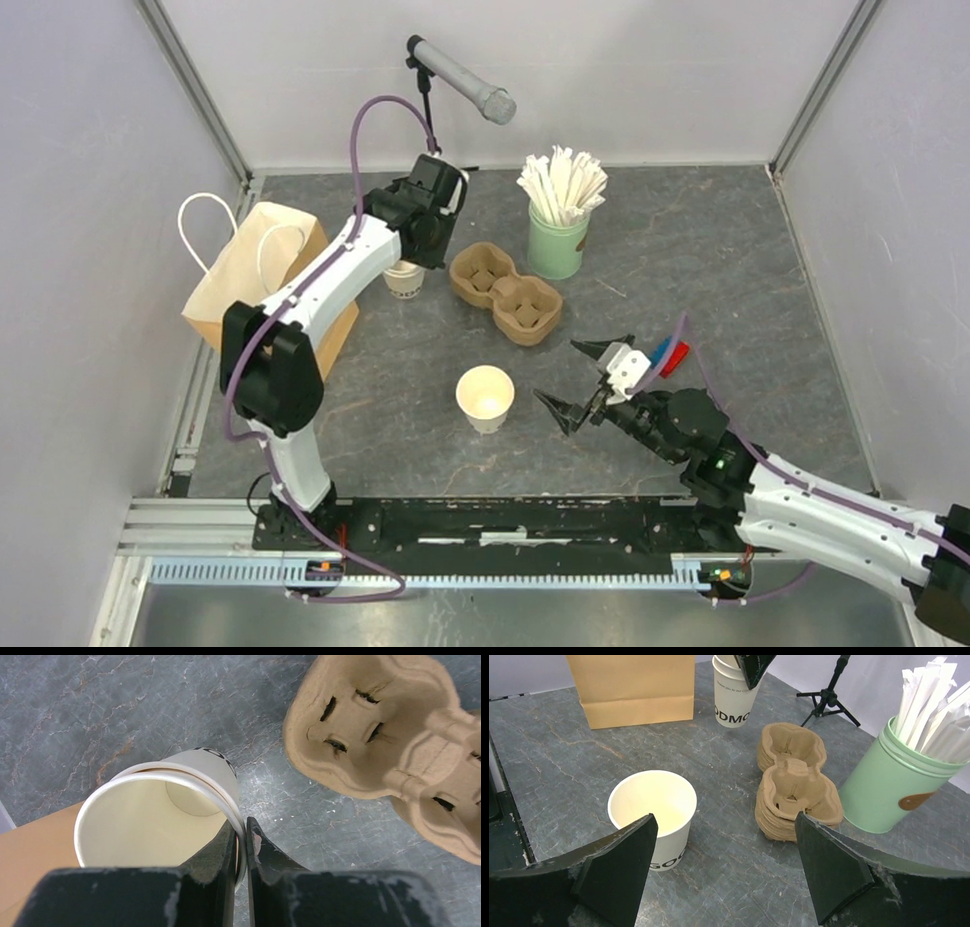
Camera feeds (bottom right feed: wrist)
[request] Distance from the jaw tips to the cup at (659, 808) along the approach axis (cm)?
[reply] around 8 centimeters
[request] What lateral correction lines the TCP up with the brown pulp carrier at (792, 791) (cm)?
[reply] 10 centimeters right
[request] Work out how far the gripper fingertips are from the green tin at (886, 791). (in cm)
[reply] around 30 centimeters
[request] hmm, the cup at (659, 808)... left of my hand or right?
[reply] left
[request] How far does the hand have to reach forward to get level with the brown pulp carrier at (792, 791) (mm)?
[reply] around 151 millimeters
